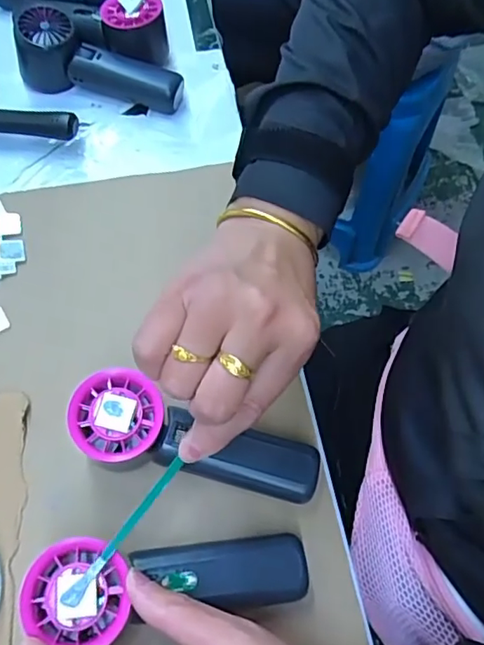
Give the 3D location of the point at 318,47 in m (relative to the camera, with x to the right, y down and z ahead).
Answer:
(0.044, -0.160, 0.313)

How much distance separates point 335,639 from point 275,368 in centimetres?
18.4

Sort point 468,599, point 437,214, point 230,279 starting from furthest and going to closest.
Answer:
point 437,214 → point 468,599 → point 230,279

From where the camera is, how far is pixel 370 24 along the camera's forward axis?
0.312m

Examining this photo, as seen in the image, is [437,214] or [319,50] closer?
[319,50]

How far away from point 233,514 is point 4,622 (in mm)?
150

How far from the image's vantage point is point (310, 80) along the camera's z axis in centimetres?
31.0

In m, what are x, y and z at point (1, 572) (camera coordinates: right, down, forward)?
(-0.148, 0.153, 0.330)

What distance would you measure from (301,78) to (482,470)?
22.8 centimetres

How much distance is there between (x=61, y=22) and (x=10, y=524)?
1.382ft

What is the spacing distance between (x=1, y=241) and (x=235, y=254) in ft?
0.777

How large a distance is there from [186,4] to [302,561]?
0.566 m

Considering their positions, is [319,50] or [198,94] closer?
[319,50]

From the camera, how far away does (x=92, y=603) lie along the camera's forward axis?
0.935 ft

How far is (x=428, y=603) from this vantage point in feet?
1.183

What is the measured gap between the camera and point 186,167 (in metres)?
0.475

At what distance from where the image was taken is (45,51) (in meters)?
0.474

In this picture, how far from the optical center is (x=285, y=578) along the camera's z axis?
12.46 inches

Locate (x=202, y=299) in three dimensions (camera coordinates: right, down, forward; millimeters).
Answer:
(-20, -11, 263)

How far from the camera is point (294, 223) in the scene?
1.013 feet

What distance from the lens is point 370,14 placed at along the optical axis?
1.025 ft

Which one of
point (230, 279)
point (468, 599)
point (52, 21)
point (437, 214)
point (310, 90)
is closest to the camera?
point (230, 279)

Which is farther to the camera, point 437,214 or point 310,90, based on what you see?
point 437,214
